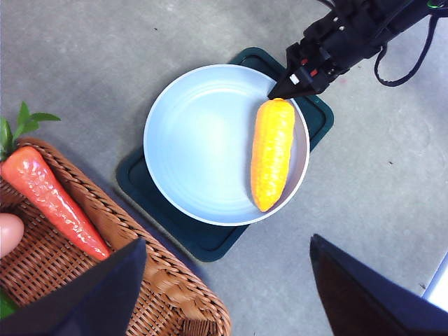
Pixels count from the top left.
Operator: If the arm swaps the places of the carrot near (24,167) and the corn, which way does the corn travel in the image, left or right?
Robot: Left.
Operator: Treating the picture as a map oriented with south at the top, which is further south: the corn or the carrot?
Robot: The corn.
Operator: Which way, left or right in the image, would the egg near (11,224) be shoved if the corn were pushed straight into it?
Robot: Left.
Operator: With a dark bar growing down from the image's top, would the carrot stay uncovered longer than the egg near (11,224)?
Robot: No.
Operator: If I push the carrot from its right side, will it move away from the centre or toward the centre of the photo?
Robot: Away from the centre.
